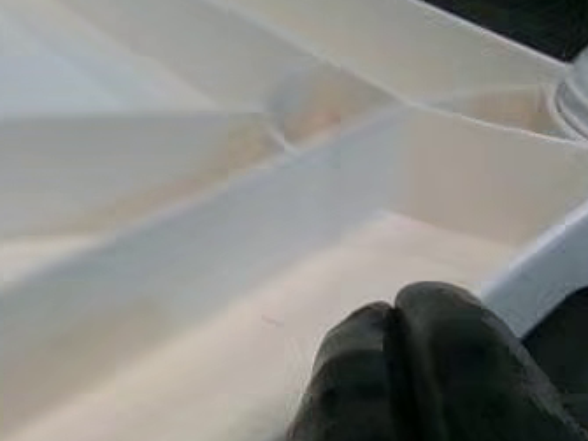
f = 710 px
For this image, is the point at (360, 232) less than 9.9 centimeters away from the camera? no
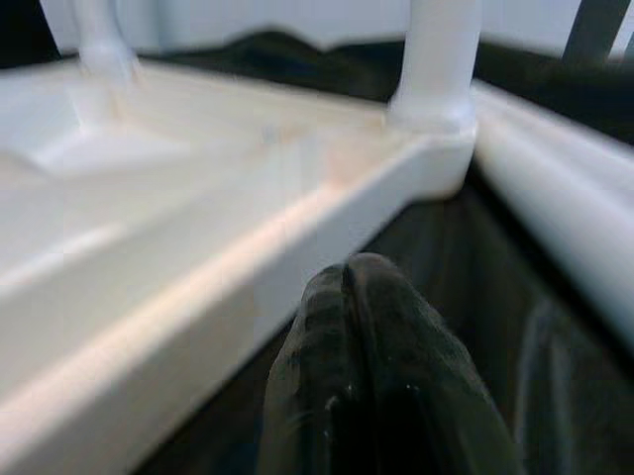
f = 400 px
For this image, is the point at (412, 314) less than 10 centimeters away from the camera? yes
